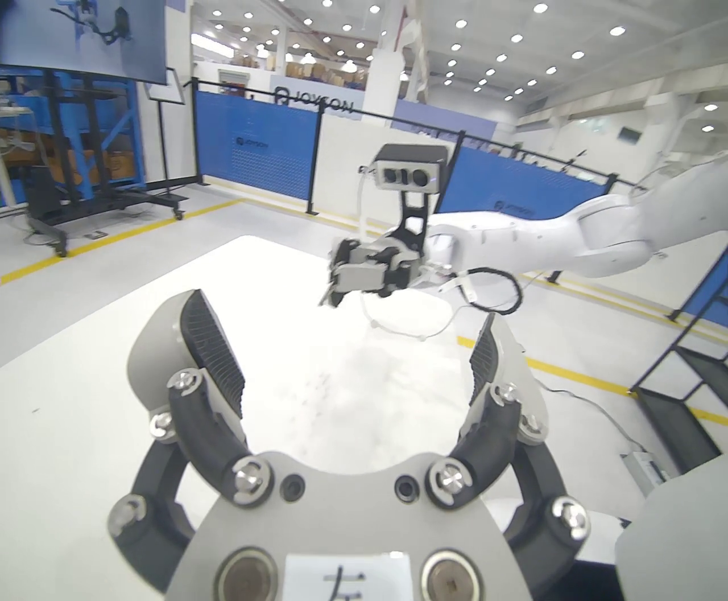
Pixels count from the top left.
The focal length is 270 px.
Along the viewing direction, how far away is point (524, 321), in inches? 85.7 in
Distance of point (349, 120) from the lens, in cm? 281.7 cm
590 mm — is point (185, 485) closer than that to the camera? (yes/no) Yes
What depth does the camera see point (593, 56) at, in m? 3.842 m
